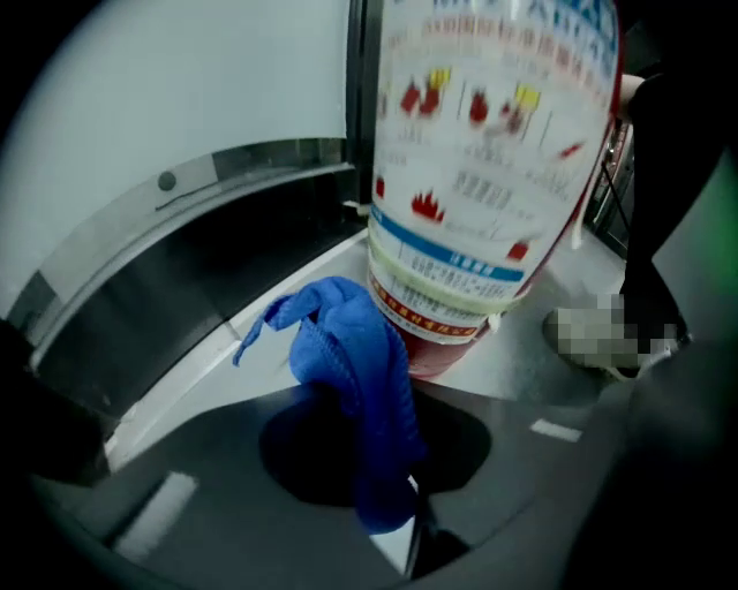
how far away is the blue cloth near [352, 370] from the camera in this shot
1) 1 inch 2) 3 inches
2) 3 inches
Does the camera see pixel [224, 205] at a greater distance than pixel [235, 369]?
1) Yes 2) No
2) No
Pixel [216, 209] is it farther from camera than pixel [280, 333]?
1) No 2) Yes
1) No
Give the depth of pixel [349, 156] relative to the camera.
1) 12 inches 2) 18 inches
1) 12 inches
